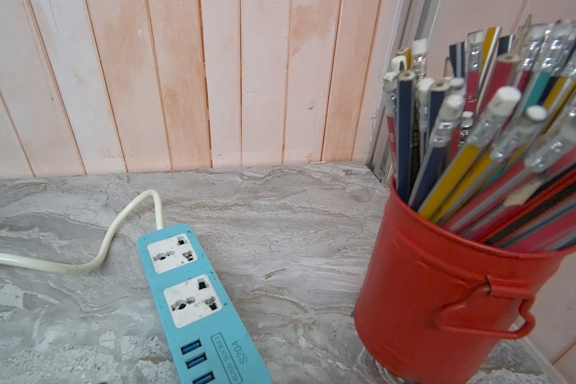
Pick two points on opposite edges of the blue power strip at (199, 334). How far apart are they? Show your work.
Physical size ≈ 4.9 cm
Edge pixels: (169, 344), (241, 321)
Apparent size = √((241 - 169)² + (344 - 321)²) = 76 px
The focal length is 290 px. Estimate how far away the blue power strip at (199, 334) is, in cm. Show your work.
Depth = focal length · physical size / apparent size = 290 · 4.9 / 76 = 18.7 cm
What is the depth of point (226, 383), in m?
0.18
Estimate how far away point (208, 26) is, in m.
0.39
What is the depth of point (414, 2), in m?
0.38
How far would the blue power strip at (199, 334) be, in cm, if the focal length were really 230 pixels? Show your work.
Depth = focal length · physical size / apparent size = 230 · 4.9 / 76 = 14.8 cm
